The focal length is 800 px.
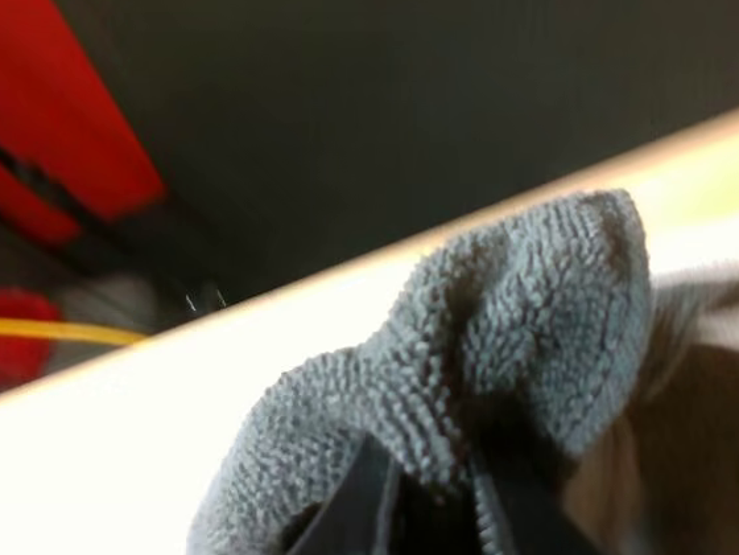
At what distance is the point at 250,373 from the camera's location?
1.586ft

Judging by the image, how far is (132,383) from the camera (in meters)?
0.541

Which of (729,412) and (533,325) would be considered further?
(729,412)

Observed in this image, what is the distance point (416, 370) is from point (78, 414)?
50.4 cm

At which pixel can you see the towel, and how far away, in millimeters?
[517,331], 112 millimeters

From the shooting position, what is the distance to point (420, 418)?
100mm

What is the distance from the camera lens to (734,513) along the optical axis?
28.3cm

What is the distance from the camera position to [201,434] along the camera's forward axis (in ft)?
1.573

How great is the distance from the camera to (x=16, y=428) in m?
0.591

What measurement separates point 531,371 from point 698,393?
233 millimetres

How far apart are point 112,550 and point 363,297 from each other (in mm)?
207

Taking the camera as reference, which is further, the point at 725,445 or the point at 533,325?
the point at 725,445

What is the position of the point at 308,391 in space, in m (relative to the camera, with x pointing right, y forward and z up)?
(-0.009, 0.118, -0.017)

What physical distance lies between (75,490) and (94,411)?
0.054 metres

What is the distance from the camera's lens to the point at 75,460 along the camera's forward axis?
1.762 ft

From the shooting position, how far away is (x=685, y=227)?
365mm

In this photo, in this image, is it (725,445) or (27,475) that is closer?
(725,445)

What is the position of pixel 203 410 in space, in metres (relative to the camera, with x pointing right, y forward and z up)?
(-0.100, 0.489, -0.080)
